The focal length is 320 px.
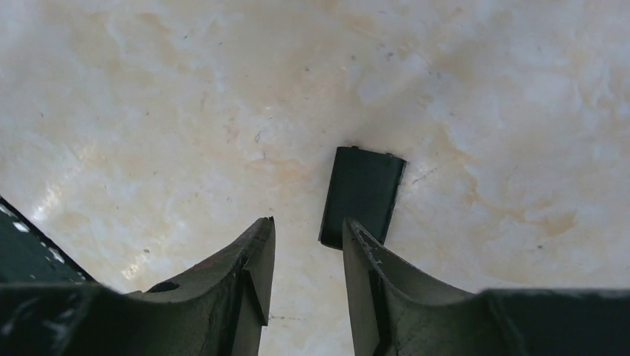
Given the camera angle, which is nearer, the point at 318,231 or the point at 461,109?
the point at 461,109

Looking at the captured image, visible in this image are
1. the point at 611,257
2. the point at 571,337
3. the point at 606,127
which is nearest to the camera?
the point at 571,337

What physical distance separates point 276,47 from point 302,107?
0.036 m

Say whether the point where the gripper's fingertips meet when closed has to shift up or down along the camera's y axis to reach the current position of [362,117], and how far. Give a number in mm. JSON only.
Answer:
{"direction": "up", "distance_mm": 56}

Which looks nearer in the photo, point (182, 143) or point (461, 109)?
point (461, 109)

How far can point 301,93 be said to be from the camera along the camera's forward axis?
18.3cm

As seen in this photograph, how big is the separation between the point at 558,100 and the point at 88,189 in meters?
0.295

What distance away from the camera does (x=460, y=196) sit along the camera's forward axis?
0.620 ft

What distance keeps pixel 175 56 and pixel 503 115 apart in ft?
0.616

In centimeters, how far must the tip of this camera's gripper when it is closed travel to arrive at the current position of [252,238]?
4.1

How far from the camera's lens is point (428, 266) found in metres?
0.205

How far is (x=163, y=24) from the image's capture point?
182 mm

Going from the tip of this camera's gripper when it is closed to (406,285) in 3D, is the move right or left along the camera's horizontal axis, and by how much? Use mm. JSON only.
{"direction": "right", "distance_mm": 25}

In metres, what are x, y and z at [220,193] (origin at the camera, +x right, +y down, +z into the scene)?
(-0.062, 0.009, 0.209)

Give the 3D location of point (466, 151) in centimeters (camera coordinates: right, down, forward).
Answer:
(8.6, -1.6, 18.1)

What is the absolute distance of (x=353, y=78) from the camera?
0.177m

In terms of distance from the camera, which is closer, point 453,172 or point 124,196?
point 453,172

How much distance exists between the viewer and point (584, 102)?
0.166m

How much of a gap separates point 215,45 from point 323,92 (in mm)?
67

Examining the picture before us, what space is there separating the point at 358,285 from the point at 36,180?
0.817 feet

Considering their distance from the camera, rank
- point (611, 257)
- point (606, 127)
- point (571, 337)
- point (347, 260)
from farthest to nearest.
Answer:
1. point (611, 257)
2. point (606, 127)
3. point (347, 260)
4. point (571, 337)

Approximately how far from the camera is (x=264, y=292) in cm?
11.7

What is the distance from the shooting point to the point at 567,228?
0.186m

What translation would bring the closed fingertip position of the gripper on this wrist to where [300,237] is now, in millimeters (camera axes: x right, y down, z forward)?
(-6, 17, 62)

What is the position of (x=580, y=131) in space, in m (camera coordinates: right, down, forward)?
(0.142, -0.026, 0.170)

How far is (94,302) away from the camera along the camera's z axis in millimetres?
33

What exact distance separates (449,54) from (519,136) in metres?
0.060
